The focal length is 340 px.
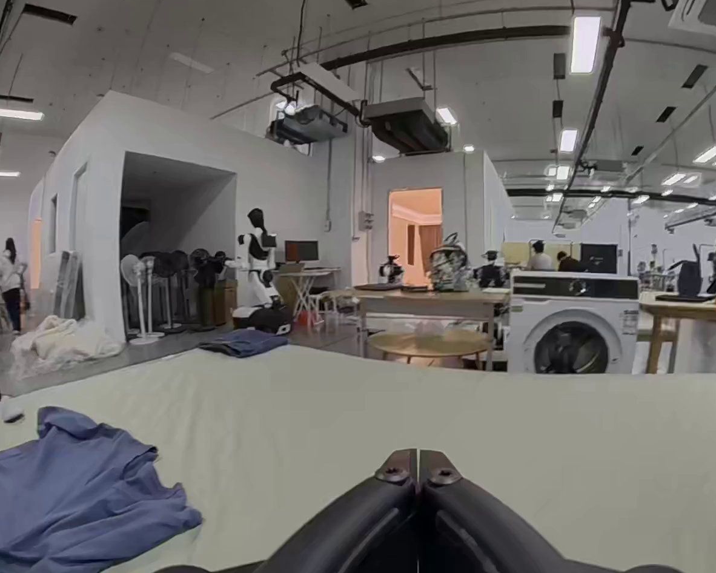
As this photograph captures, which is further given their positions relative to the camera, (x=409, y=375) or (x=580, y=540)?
(x=409, y=375)

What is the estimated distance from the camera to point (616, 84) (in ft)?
18.003

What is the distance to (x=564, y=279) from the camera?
1.301 m

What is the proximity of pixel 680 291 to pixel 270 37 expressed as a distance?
735.6 centimetres

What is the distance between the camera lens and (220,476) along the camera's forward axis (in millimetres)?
476

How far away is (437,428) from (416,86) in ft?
28.786

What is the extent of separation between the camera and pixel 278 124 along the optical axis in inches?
234.83

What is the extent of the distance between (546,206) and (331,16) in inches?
273.50

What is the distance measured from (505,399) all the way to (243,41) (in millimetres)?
7523

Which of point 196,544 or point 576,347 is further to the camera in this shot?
point 576,347

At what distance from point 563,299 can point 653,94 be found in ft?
28.279

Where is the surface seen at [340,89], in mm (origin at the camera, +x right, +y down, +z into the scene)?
(-349, -2851, 4518)

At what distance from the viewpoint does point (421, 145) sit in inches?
246.61

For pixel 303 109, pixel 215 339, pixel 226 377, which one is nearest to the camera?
pixel 226 377

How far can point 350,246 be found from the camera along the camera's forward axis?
6.671 meters

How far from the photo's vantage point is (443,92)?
7595 millimetres

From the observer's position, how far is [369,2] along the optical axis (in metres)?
4.561

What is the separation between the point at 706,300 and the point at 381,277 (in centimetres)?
325.1

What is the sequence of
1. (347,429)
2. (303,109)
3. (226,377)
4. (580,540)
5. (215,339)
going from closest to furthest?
(580,540)
(347,429)
(226,377)
(215,339)
(303,109)

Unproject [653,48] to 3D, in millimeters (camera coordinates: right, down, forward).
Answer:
(5330, -4781, 3812)

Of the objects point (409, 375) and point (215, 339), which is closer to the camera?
point (409, 375)

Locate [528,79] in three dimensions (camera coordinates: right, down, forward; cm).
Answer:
(370.1, -488.1, 634.3)

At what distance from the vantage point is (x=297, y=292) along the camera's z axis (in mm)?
5104
